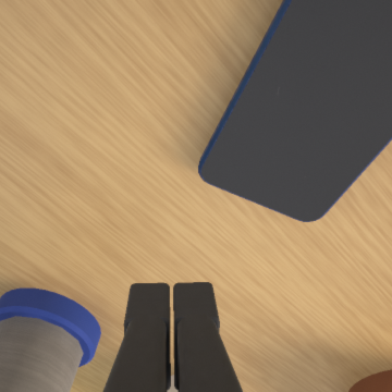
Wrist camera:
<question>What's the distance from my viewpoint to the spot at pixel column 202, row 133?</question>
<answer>21.0 cm.</answer>
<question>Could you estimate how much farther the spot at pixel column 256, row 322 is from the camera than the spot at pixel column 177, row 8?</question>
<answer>13.5 cm.</answer>
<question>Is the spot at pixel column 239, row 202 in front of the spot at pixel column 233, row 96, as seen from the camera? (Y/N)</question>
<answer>N.</answer>
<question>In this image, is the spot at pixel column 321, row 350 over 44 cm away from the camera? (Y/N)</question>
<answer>N.</answer>
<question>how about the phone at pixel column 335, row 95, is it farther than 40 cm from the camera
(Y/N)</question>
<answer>N.</answer>
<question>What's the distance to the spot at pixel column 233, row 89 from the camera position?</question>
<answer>19.3 cm.</answer>
